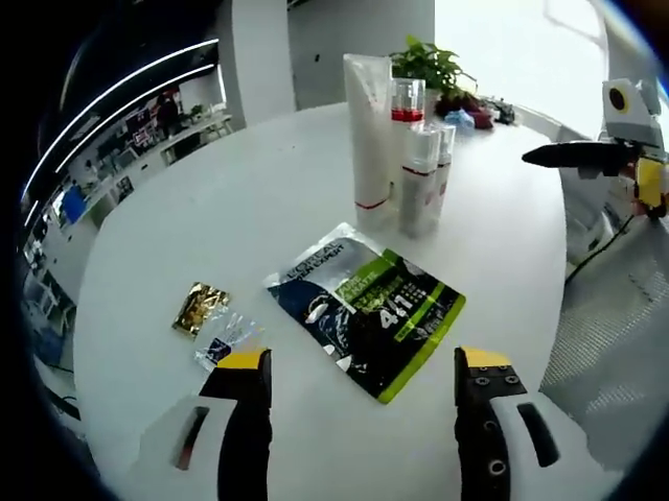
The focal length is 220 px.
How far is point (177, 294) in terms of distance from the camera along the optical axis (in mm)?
201

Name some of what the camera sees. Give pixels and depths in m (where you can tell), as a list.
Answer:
- clear packet (226, 337)
- red-collared pump bottle (407, 115): 0.192 m
- tall white tube (367, 130): 0.173 m
- round white table (188, 230): 0.287 m
- potted plant (431, 63)
- small gold packet (202, 307): 0.190 m

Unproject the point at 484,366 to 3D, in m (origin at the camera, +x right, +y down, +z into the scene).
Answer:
(0.058, 0.050, 0.079)

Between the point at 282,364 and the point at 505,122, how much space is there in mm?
1505

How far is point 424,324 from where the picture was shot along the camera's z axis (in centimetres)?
17.4

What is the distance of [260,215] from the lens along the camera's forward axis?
0.967ft

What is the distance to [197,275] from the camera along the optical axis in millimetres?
222

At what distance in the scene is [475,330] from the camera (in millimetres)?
168

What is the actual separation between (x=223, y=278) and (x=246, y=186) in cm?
22.4

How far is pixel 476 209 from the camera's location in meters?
0.288

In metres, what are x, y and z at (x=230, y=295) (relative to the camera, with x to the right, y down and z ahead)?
(-0.132, 0.041, 0.202)

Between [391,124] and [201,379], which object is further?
[391,124]

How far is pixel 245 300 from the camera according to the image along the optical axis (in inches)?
7.81

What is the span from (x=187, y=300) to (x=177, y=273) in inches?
2.37

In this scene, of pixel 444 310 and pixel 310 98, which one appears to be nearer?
pixel 444 310

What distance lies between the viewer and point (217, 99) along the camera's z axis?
3.216 metres

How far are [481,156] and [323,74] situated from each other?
2.948 m

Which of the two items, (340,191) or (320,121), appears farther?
(320,121)
